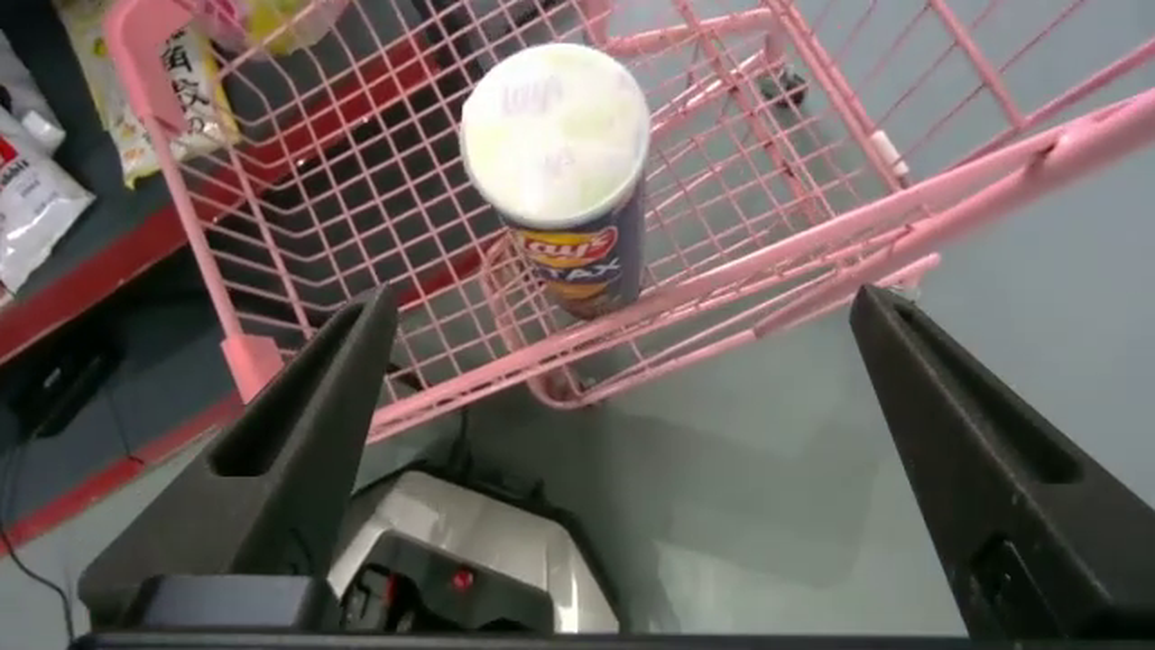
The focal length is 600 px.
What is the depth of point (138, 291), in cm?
103.3
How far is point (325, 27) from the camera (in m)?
0.565
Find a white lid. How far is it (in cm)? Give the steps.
Location: (554, 114)
Edges: (461, 135), (648, 135)
Span in pixels = 648 - 461 = 187 px
Physical span ≈ 6.8 cm
Depth = focal length · physical span / span in pixels = 600 · 6.8 / 187 = 21.8 cm
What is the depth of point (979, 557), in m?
0.084
